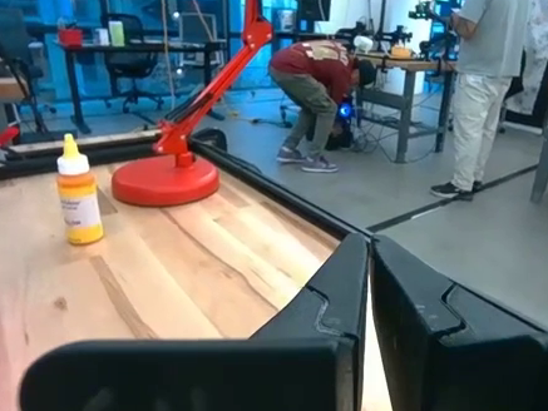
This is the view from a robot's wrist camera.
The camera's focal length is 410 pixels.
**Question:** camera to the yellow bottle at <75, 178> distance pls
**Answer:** Looks like 42.4 cm.

